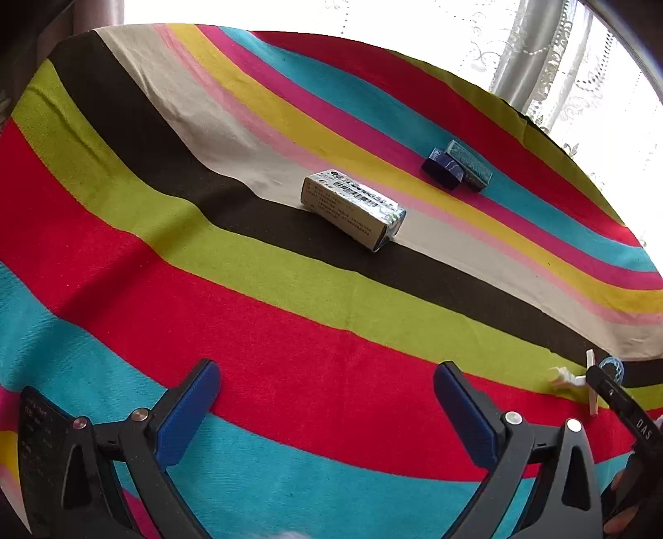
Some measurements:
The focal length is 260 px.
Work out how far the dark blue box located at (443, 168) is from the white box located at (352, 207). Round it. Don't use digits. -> Seventeen centimetres.
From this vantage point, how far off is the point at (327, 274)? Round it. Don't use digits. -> Sixteen centimetres.
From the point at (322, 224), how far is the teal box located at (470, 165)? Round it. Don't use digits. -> Twenty-two centimetres.
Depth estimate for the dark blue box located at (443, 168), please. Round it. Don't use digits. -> Twenty-five centimetres.
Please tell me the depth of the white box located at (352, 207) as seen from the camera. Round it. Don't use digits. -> Seventeen centimetres.
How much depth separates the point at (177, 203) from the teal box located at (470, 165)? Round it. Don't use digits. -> Eleven centimetres.
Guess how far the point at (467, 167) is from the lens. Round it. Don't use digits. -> Twenty-six centimetres.
